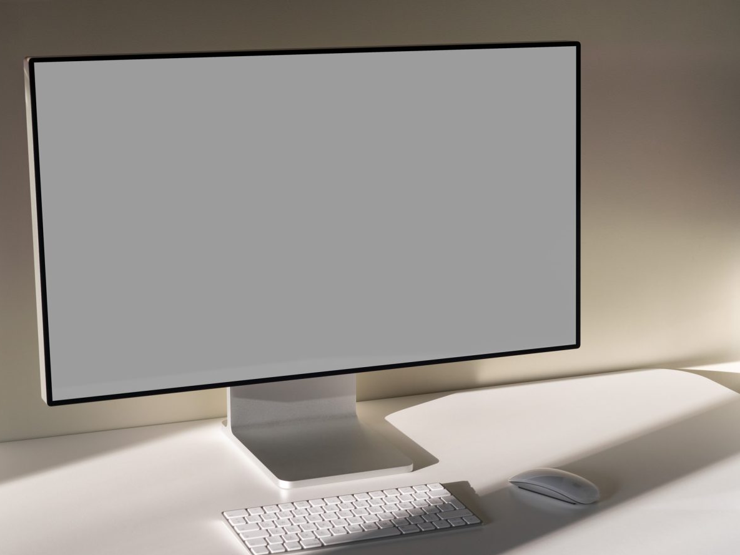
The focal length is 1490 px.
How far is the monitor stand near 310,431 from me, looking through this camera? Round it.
Maybe 181 centimetres.
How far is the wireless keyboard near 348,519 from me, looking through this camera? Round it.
Maybe 157 centimetres.
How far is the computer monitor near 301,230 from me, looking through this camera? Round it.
Maybe 170 centimetres.
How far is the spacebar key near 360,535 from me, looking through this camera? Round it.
Maybe 154 centimetres.
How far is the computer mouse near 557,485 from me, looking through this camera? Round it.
Maybe 164 centimetres.
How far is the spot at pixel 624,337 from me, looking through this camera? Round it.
Maybe 215 centimetres.
